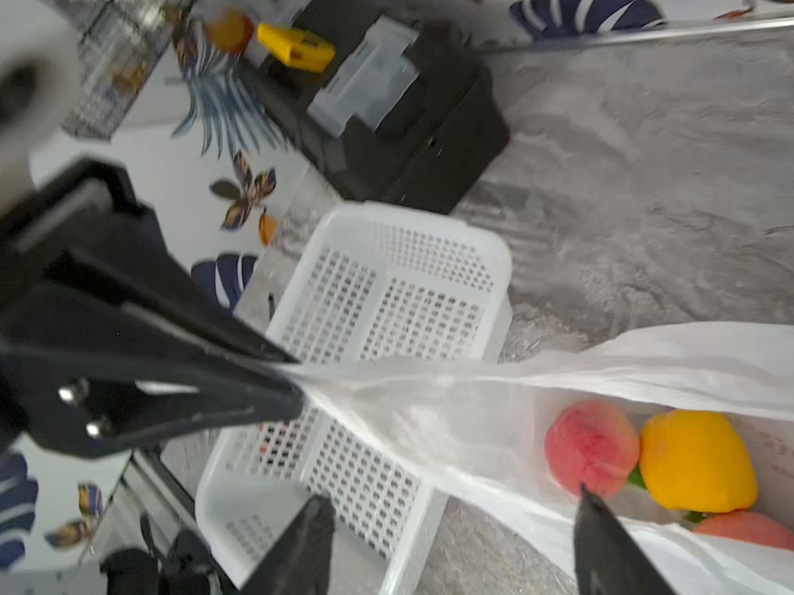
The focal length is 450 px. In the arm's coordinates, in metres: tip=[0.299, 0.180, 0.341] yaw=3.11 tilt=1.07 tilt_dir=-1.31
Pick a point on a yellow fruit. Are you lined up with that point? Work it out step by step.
Yellow fruit: at (696, 459)
Spot straight below the gripper: (655, 545)
Offset right in the picture ≈ 0.042 m
Offset up in the picture ≈ 0.047 m
Picture right, in the arm's axes = (cos(yaw), sin(yaw)) = (cos(3.11), sin(3.11)) = (-1.000, 0.032)
Picture up, in the arm's axes = (-sin(yaw), cos(yaw)) = (-0.032, -1.000)
Move = offset right × picture right + offset up × picture up = 0.042 × (-1.000, 0.032) + 0.047 × (-0.032, -1.000) = (-0.044, -0.046) m
Goal = tip + move = (0.299, 0.180) + (-0.044, -0.046) = (0.255, 0.134) m
Distance to move = √((-0.044)² + (-0.046)²) = 0.064 m
Lined up (within 0.02 m)? 0.064 ≥ 0.02, so no
